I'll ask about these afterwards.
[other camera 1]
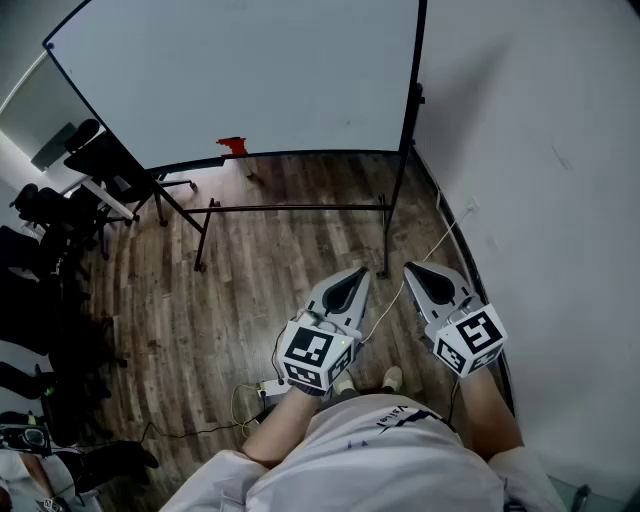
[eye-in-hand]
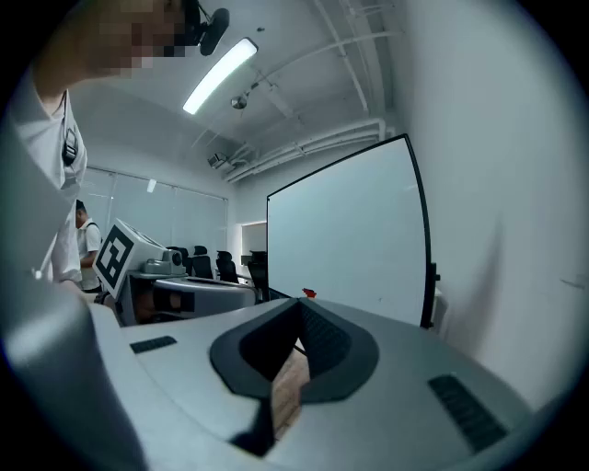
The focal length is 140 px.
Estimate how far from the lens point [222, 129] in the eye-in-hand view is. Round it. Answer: 2.1 m.
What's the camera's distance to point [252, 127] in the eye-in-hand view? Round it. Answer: 2.2 m.
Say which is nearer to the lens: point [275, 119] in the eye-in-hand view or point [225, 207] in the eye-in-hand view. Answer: Point [275, 119] in the eye-in-hand view.
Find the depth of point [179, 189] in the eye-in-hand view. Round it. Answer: 2.2 m.
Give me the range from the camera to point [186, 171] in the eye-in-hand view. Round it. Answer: 2.2 m.
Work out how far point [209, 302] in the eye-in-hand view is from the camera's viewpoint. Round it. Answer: 0.1 m.
